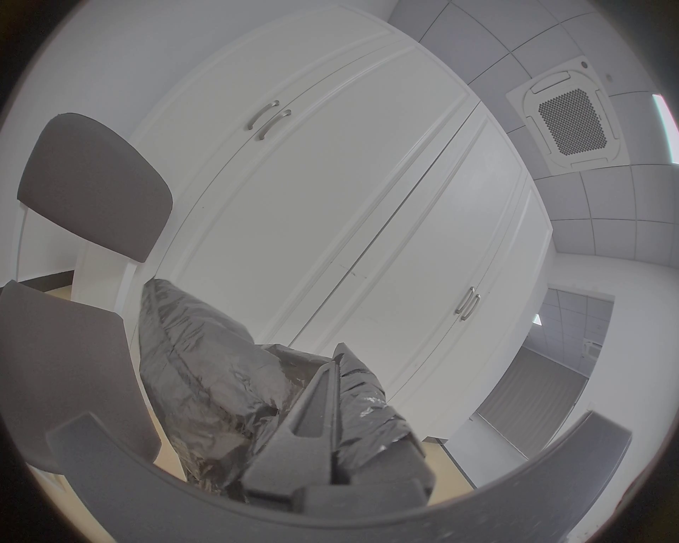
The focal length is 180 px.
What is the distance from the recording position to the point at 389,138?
416 millimetres

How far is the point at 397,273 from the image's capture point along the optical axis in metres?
0.468

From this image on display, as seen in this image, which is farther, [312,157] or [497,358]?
[497,358]

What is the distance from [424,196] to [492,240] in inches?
13.16

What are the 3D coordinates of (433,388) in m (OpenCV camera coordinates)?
(0.351, 0.437, 0.566)

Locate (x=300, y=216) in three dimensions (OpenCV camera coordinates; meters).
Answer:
(-0.089, -0.128, 0.406)

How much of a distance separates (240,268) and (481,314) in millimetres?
790

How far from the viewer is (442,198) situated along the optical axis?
0.466m

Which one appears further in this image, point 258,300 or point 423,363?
point 423,363

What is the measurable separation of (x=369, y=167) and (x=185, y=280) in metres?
0.542

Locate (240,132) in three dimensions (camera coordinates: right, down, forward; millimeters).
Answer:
(-244, -345, 348)

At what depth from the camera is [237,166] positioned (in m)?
0.361

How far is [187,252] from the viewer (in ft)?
1.203

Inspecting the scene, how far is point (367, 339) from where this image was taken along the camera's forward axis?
48.0 cm

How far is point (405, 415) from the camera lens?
561mm

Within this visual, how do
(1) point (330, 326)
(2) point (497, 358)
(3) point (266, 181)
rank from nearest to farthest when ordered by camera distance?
1. (3) point (266, 181)
2. (1) point (330, 326)
3. (2) point (497, 358)

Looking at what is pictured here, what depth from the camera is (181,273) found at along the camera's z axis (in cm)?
36.9

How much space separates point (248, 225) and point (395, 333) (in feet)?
1.573

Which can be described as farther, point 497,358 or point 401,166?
point 497,358

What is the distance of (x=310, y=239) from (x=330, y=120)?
31.5 cm

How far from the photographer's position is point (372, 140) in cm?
41.0

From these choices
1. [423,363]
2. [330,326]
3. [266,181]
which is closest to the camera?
[266,181]

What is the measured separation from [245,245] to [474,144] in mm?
796
